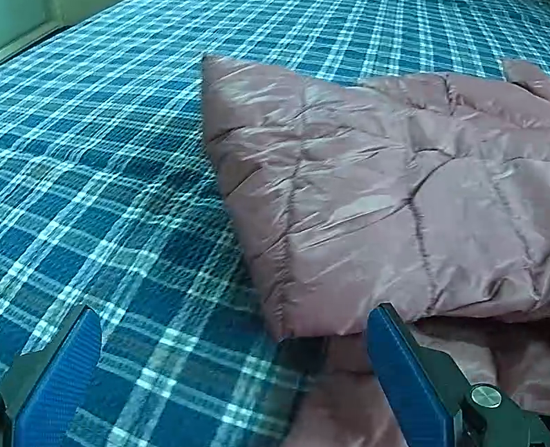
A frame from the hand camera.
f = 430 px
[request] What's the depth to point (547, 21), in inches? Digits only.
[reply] 26.7
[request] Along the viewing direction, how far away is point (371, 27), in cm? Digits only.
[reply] 52.1
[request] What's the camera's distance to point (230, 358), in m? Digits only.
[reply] 0.188
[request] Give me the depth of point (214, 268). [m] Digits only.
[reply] 0.225
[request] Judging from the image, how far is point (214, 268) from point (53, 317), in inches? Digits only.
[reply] 3.5
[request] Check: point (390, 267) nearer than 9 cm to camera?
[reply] No.
